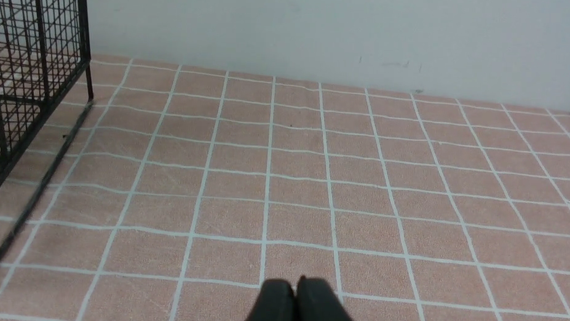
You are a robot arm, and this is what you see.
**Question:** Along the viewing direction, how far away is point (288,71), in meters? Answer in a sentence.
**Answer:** The depth of point (288,71) is 0.599 m.

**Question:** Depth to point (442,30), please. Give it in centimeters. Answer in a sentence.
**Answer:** Point (442,30) sits 57.1 cm from the camera.

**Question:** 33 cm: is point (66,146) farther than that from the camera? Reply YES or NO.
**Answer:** YES.

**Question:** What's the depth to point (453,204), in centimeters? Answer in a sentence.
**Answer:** Seen from the camera, point (453,204) lies at a depth of 43.8 cm.

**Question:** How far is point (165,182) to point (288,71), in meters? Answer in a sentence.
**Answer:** In the real scene, point (165,182) and point (288,71) are separated by 0.237 m, point to point.

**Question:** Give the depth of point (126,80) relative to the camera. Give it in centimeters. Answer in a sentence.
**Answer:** The camera is separated from point (126,80) by 54.5 cm.

